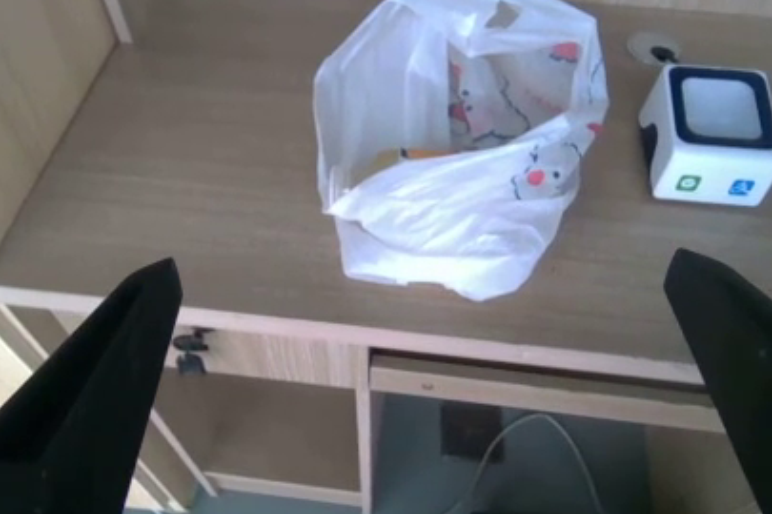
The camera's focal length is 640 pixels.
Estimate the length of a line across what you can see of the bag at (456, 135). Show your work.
Real size: about 23.9 cm
Opposite edges: (316, 86), (578, 179)
Size in pixels = sqrt((578 - 316)^2 + (179 - 86)^2) = 278 px
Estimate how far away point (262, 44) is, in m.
0.681
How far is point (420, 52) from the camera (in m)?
0.594
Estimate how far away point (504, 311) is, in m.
0.491
